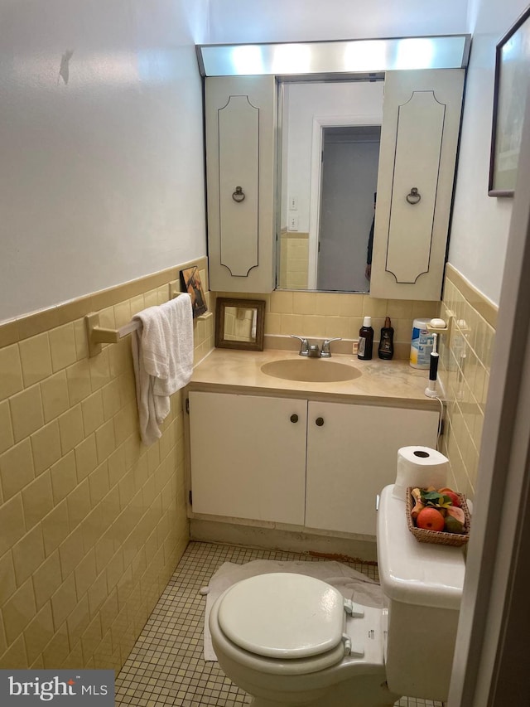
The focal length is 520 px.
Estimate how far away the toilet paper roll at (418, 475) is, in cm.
138.5
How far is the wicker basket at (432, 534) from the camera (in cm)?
120.8
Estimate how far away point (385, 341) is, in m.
2.35
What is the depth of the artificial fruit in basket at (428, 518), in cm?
121.7
